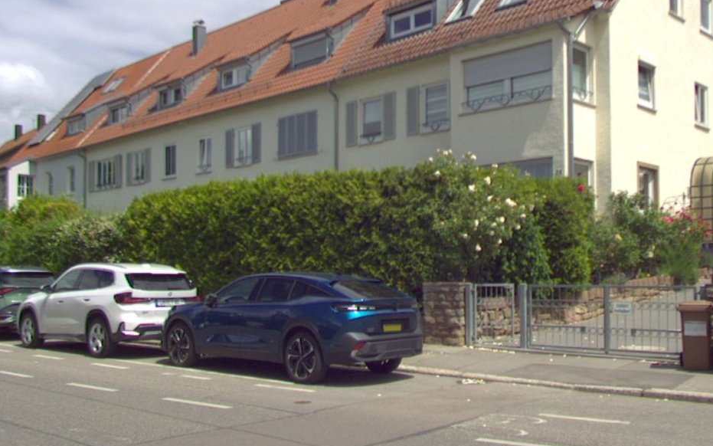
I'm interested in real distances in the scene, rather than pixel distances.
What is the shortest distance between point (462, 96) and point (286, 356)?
12.3 m

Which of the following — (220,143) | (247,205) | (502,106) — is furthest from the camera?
(220,143)

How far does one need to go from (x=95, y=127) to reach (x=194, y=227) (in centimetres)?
2708

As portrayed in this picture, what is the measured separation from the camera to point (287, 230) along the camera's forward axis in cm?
1610

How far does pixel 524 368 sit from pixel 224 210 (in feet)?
27.6

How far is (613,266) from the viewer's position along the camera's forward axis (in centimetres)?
1839

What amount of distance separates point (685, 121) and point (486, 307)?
1237 cm

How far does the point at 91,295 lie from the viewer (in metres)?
13.8

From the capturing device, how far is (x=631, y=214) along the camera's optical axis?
19.2 m

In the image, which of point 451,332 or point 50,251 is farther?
point 50,251

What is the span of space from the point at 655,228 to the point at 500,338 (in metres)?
7.08

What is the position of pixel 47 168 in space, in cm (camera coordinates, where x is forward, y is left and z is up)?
(4439, 1748, 296)

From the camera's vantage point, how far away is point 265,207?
16388 mm

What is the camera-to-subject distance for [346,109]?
26536 mm

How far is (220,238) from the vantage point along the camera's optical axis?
57.4ft

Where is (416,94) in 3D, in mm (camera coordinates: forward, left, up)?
(24170, -1911, 3934)

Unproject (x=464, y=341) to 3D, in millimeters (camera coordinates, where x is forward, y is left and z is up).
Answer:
(13231, -1900, -2011)

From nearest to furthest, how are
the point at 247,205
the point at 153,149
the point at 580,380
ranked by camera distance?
the point at 580,380 → the point at 247,205 → the point at 153,149

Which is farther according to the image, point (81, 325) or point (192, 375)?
point (81, 325)

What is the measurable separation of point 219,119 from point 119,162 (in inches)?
337

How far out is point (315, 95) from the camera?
27881 millimetres

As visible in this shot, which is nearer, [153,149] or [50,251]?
[50,251]

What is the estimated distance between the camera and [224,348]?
11.2 meters
